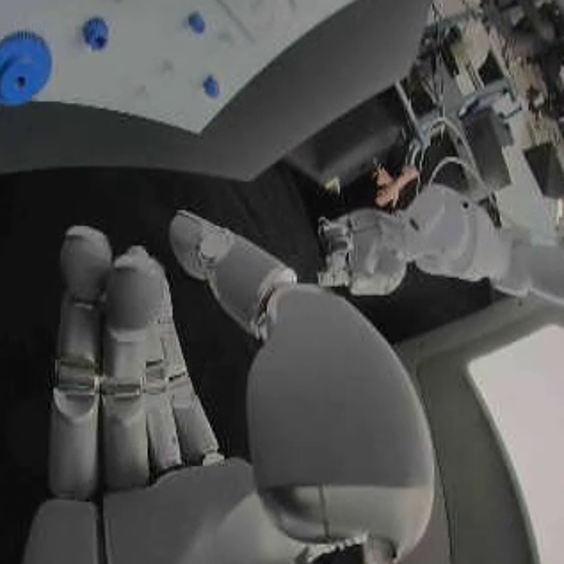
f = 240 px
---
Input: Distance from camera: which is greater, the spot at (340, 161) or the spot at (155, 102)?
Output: Between the spot at (340, 161) and the spot at (155, 102), the object deeper in the scene is the spot at (340, 161).
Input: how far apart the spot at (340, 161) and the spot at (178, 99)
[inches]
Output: The spot at (178, 99) lies at a distance from the spot at (340, 161) of about 57.4 inches.
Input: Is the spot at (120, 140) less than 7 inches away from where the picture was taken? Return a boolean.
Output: false
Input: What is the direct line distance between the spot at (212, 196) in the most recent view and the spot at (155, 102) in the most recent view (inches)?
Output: The direct distance between the spot at (212, 196) in the most recent view and the spot at (155, 102) in the most recent view works out to 35.1 inches.
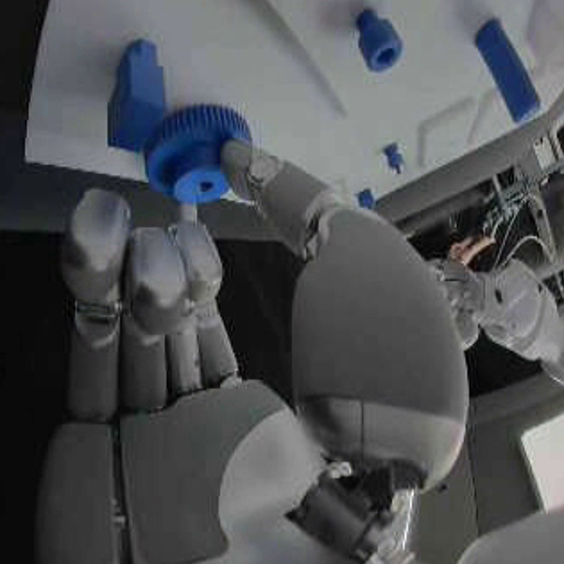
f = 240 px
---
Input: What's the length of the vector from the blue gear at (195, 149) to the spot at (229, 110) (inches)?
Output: From the blue gear at (195, 149) to the spot at (229, 110) it is 0.9 inches.
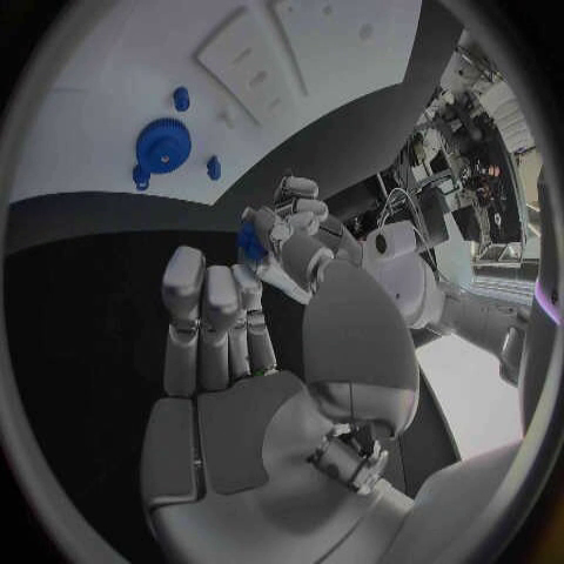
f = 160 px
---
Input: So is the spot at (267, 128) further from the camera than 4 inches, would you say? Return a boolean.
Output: true
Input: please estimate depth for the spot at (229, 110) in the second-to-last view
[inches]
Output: The camera sees the spot at (229, 110) in the second-to-last view at a depth of 4.1 inches.
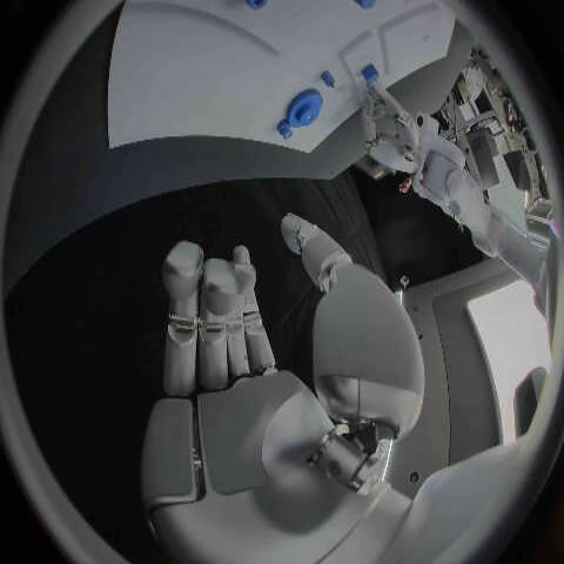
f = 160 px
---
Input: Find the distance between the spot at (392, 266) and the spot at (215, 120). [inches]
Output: The Euclidean distance from the spot at (392, 266) to the spot at (215, 120) measures 140.0 inches.
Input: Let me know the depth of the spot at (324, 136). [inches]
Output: The range from the camera to the spot at (324, 136) is 11.8 inches.
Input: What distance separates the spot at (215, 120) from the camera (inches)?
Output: Along the camera's viewing axis, the spot at (215, 120) is 5.6 inches out.
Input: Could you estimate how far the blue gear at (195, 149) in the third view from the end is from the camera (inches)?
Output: Looking through the camera, the blue gear at (195, 149) in the third view from the end is about 4.0 inches away.
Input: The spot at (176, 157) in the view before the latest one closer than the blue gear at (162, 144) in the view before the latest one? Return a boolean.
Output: false
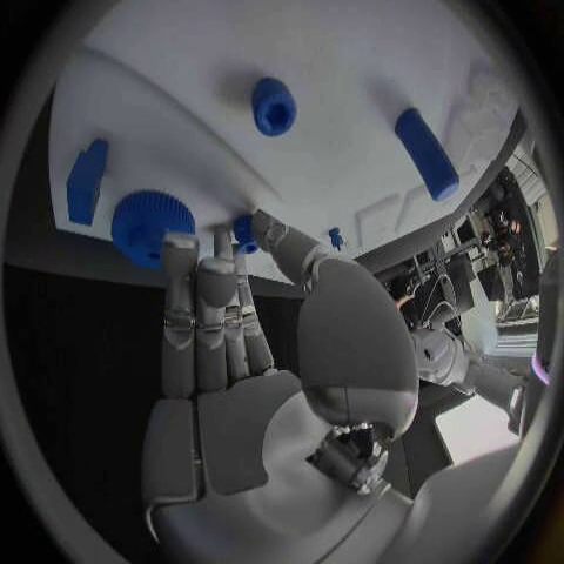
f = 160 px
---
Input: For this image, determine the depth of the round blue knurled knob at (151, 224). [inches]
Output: From where the picture was taken, the round blue knurled knob at (151, 224) is about 3.0 inches away.
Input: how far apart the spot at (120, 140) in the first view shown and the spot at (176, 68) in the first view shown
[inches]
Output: distance from the spot at (120, 140) in the first view shown to the spot at (176, 68) in the first view shown is roughly 4.7 inches
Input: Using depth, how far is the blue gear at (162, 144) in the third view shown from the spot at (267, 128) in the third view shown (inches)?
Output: The distance of the blue gear at (162, 144) in the third view shown from the spot at (267, 128) in the third view shown is about 5.2 inches.
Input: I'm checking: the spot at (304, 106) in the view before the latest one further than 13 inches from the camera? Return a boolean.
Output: false
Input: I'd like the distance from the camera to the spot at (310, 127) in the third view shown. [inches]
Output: The spot at (310, 127) in the third view shown has a depth from the camera of 8.0 inches.
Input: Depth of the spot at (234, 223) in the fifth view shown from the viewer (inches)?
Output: From where the picture was taken, the spot at (234, 223) in the fifth view shown is about 4.8 inches away.
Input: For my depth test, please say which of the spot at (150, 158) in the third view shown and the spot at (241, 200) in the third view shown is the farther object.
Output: Of the spot at (150, 158) in the third view shown and the spot at (241, 200) in the third view shown, the one farther from the camera is the spot at (241, 200) in the third view shown.
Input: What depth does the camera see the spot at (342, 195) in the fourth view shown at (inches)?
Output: The camera is separated from the spot at (342, 195) in the fourth view shown by 68.5 inches.
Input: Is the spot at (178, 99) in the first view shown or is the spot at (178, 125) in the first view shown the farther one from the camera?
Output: Between the spot at (178, 99) in the first view shown and the spot at (178, 125) in the first view shown, the object deeper in the scene is the spot at (178, 125) in the first view shown.
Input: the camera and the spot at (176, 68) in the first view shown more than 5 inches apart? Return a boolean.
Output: true
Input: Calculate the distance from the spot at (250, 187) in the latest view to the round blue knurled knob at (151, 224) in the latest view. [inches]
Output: The estimated distance from the round blue knurled knob at (151, 224) in the latest view to the spot at (250, 187) in the latest view is 2.6 inches.
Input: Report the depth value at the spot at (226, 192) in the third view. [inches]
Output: From the lens, the spot at (226, 192) in the third view is about 11.3 inches away.
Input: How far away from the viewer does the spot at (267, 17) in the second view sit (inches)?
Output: The spot at (267, 17) in the second view has a depth from the camera of 2.6 inches.
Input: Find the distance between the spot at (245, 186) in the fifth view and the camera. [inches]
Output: The spot at (245, 186) in the fifth view appears at a camera distance of 3.7 inches.
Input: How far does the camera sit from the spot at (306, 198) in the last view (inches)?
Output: From the lens, the spot at (306, 198) in the last view is about 4.5 inches away.
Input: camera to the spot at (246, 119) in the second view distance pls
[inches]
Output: Seen from the camera, the spot at (246, 119) in the second view lies at a depth of 4.5 inches.
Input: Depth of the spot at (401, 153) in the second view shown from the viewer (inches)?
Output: The distance between the lens and the spot at (401, 153) in the second view shown is 8.5 inches.
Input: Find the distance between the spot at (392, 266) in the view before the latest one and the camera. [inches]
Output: The estimated depth of the spot at (392, 266) in the view before the latest one from the camera is 107.6 inches.
